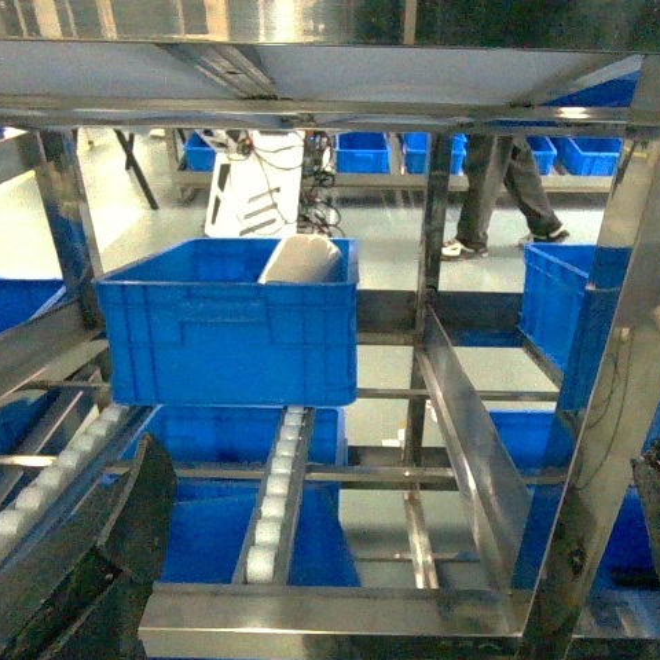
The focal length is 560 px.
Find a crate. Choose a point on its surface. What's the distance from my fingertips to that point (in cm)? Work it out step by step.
Where the fingertips would meet: at (410, 469), depth ≈ 10.0 cm
Crate: at (202, 336), depth ≈ 67.1 cm
Ahead = object depth − fingertip depth = 67.1 − 10.0 = 57.1 cm
Right of the fingertips ≈ -20.0 cm
Down from the fingertips ≈ -3.1 cm
Straight-line distance = √(ahead² + right² + down²) = √(57.1² + (-20.0)² + (-3.1)²) = 60.6 cm
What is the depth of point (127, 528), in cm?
8.0
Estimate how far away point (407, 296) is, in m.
1.08
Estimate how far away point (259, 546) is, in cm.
47.7
